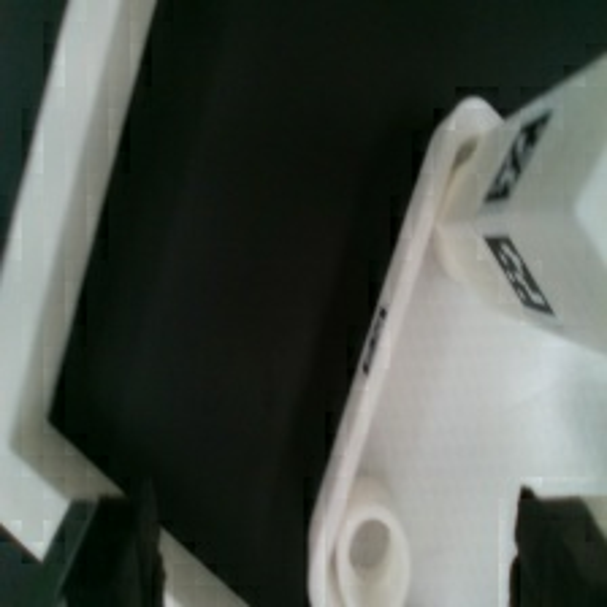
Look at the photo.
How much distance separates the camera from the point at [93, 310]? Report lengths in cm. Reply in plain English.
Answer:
The camera depth at the point at [93, 310] is 22.4 cm.
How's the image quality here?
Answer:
It's soft and low-res, with visible compression blockiness.
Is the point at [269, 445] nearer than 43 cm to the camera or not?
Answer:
Yes
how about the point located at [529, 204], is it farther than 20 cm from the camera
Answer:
No
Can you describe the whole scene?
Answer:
A white panel with a raised rim and a round, hollow fitting is on the right, and a white block-like piece with printed markers is above it. A white angled bar runs along the left side and turns a corner near the bottom, with a black surface in between. Dark gripper fingertips poke in at the bottom edge.
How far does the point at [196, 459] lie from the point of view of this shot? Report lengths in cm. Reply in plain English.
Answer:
Relative to the camera, the point at [196, 459] sits at a depth of 22.8 cm.
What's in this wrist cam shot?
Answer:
White parts, some with black-and-white printed markers, on a dark surface, with dark gripper fingers at the bottom edge.
